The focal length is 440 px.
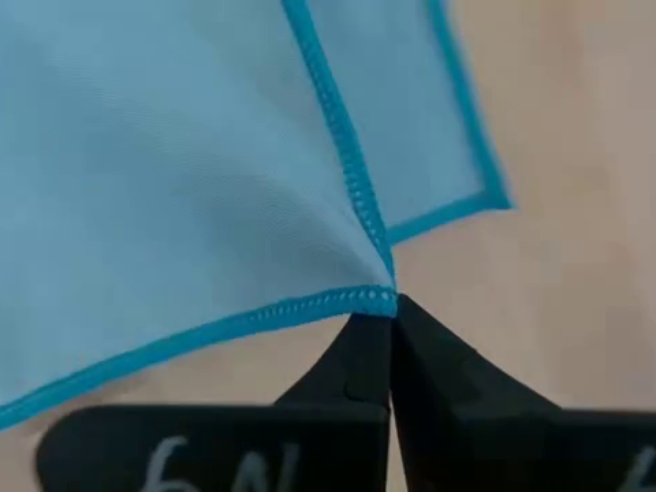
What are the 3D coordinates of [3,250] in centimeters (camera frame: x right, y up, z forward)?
(-10.4, -0.2, 14.4)

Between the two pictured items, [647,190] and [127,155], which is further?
[647,190]

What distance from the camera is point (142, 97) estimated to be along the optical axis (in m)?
0.138

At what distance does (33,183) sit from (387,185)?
0.115 meters

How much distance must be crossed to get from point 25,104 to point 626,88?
204 mm

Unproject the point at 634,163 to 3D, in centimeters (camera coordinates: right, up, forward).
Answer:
(11.8, 3.2, 16.5)

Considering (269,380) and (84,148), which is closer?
(84,148)

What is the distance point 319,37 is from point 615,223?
0.132m

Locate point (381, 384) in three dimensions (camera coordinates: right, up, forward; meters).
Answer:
(0.008, -0.020, 0.063)

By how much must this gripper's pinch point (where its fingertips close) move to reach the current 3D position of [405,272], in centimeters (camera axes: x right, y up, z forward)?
(1.4, 0.9, 5.4)

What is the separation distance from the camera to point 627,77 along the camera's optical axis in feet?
0.518

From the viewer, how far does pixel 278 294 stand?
0.155 meters

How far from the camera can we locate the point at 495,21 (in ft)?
0.487

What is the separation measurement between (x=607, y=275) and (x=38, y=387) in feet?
0.708

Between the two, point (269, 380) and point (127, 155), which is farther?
point (269, 380)

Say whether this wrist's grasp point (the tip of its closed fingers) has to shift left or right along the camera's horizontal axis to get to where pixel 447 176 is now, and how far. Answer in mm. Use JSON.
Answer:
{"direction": "right", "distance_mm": 29}

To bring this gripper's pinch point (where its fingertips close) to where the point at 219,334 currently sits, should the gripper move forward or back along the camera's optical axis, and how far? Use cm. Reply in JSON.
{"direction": "forward", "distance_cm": 4.9}

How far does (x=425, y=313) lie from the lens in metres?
0.091

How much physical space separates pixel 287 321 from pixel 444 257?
0.204 ft

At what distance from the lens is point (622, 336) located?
18.0 centimetres

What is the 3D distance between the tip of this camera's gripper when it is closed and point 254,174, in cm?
6.7

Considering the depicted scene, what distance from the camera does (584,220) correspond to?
0.549 ft

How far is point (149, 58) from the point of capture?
0.452 feet

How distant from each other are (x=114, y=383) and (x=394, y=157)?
0.126m

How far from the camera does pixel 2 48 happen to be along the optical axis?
0.133m
